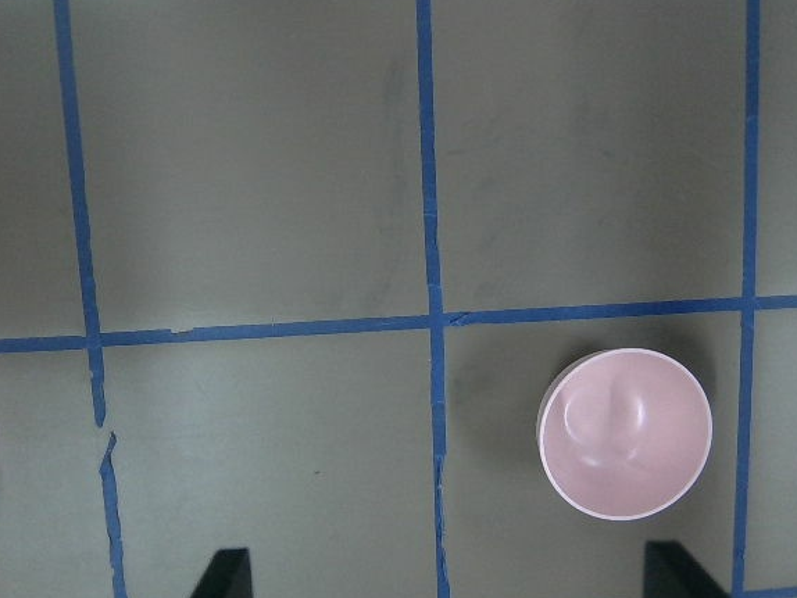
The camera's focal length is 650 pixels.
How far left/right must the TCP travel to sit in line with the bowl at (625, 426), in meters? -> Close to 0.156 m right.
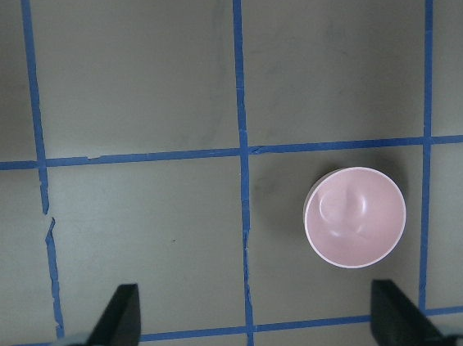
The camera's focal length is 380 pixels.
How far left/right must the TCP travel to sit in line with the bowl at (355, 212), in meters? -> Close to 0.150 m right.
